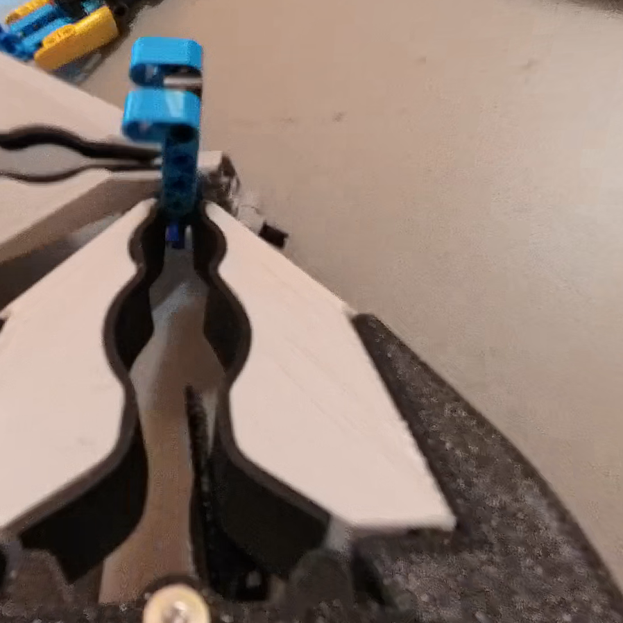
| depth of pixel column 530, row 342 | 0.148 metres |
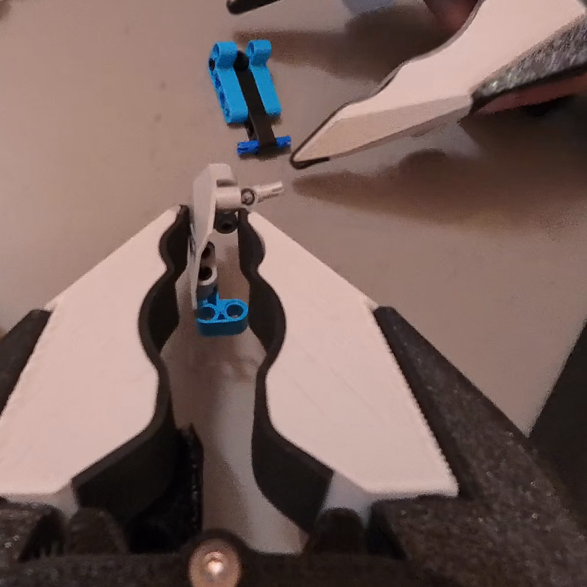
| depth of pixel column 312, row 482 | 0.072 metres |
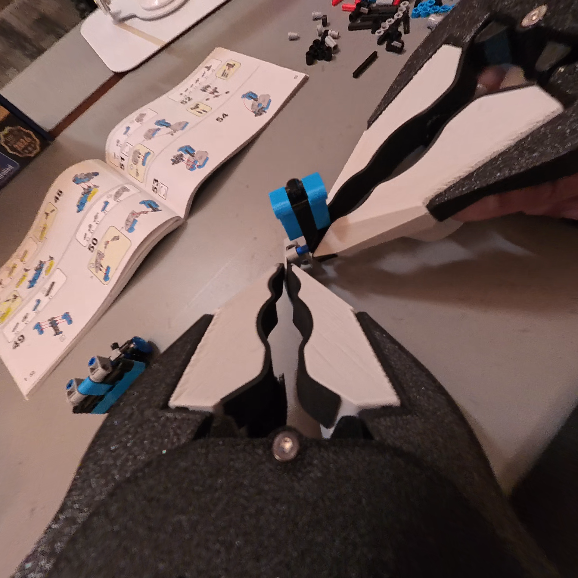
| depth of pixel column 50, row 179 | 0.264 metres |
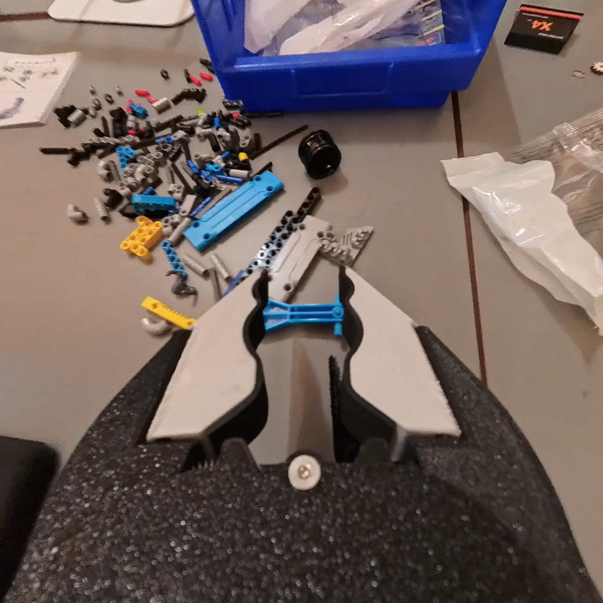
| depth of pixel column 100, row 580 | 0.041 metres |
